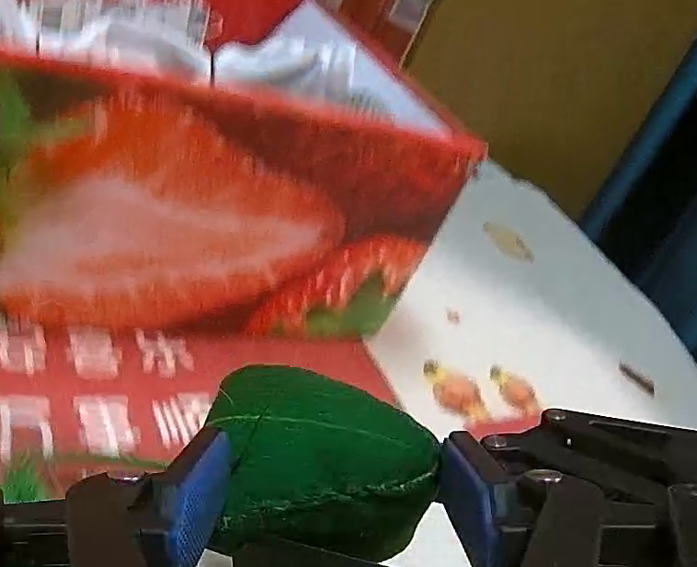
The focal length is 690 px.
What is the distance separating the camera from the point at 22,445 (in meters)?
0.214

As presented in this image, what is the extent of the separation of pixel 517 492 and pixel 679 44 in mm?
738

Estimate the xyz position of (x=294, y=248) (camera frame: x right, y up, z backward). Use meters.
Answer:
(-0.023, 0.015, -0.289)

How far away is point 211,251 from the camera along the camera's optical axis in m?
0.270

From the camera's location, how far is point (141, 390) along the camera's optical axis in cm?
25.9

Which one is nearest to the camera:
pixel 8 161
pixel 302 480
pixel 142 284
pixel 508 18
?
pixel 302 480

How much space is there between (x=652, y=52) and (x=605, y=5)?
0.075 meters

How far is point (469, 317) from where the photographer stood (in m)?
0.410

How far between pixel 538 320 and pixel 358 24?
379 mm

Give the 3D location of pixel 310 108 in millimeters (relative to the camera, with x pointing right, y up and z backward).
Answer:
(-14, 65, -246)

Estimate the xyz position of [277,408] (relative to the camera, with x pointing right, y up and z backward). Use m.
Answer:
(-0.016, -0.028, -0.150)

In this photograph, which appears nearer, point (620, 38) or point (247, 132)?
point (247, 132)

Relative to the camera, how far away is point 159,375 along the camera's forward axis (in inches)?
10.63

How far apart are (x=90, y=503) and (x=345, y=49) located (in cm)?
34.3

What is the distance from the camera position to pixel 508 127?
2.519 ft

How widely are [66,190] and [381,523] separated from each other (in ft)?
0.516

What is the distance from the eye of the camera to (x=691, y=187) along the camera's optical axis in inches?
27.06

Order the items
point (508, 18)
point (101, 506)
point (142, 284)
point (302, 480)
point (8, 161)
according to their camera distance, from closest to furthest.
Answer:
1. point (101, 506)
2. point (302, 480)
3. point (8, 161)
4. point (142, 284)
5. point (508, 18)

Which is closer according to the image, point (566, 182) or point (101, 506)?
point (101, 506)

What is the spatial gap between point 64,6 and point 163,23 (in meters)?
0.065

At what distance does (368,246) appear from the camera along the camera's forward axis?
306 millimetres

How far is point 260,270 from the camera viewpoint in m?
0.288

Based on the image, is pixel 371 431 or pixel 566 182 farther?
pixel 566 182
